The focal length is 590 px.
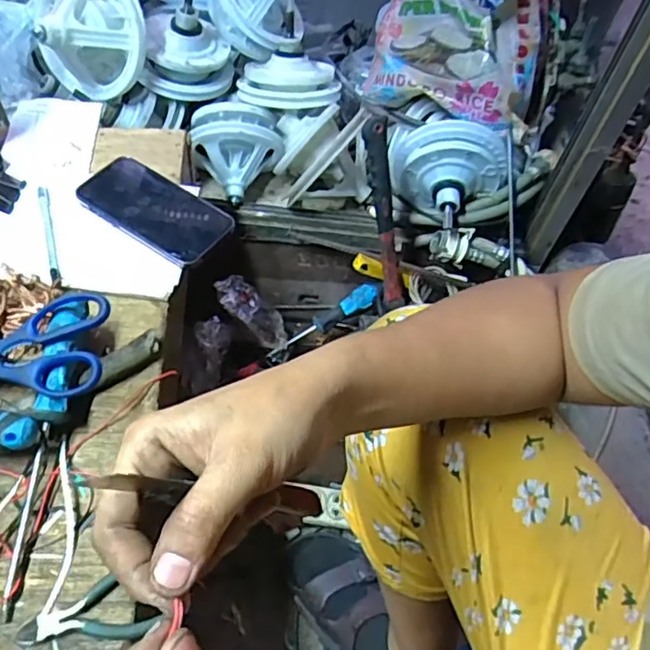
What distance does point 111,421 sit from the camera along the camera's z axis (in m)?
0.501

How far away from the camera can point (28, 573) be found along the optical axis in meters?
0.432

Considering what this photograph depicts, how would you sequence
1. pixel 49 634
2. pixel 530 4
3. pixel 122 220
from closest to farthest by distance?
pixel 49 634 < pixel 122 220 < pixel 530 4

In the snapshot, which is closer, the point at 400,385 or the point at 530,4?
the point at 400,385

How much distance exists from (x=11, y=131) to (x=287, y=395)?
630mm

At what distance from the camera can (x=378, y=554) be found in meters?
0.519

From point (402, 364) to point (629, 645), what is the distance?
276 millimetres

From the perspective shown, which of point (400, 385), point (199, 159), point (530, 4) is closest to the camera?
point (400, 385)

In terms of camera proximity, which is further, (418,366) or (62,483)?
(62,483)

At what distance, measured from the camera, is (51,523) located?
45.0 centimetres

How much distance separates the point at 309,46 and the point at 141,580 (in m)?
0.922

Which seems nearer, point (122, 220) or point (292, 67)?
point (122, 220)

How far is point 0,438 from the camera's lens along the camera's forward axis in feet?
1.429

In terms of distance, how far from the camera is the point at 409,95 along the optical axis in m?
0.803

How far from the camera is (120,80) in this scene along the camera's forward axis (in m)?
0.775

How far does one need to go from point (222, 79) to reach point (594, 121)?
482 millimetres

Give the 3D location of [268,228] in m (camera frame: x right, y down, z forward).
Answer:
(-0.082, -0.138, 0.843)

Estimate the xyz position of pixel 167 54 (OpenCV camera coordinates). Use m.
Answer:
(-0.208, -0.357, 0.764)

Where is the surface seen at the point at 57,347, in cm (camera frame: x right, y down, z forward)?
(-21.9, 1.8, 47.8)

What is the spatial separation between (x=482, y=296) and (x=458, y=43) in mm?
498

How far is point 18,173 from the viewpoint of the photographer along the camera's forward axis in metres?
0.642

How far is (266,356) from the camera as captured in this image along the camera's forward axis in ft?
2.577

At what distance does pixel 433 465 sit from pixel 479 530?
56mm
